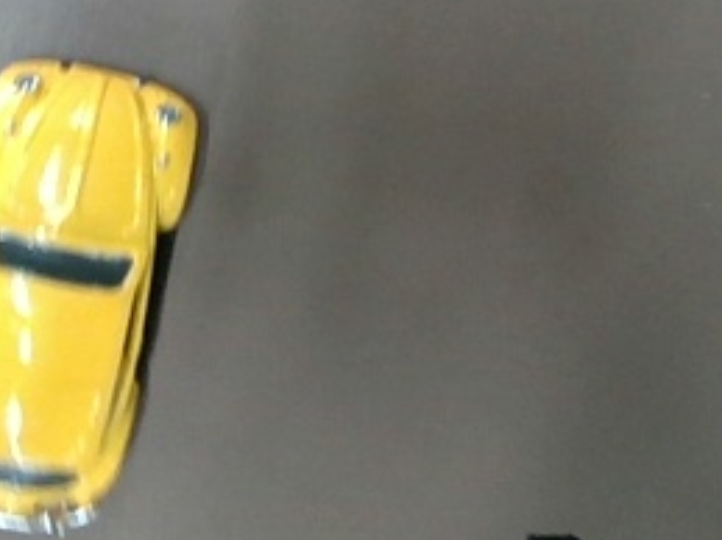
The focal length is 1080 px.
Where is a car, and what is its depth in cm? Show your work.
Pixel: (57, 293)
Edge pixels: (10, 531), (103, 67)
Apparent size = √((103 − 10)² + (531 − 67)²) = 473 px
True size ≈ 10.8 cm
Depth = focal length × true size / apparent size = 1080 × 10.8 / 473 = 24.7 cm
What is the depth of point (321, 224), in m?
0.267
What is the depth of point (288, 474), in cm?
27.8
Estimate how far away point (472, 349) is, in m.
0.277
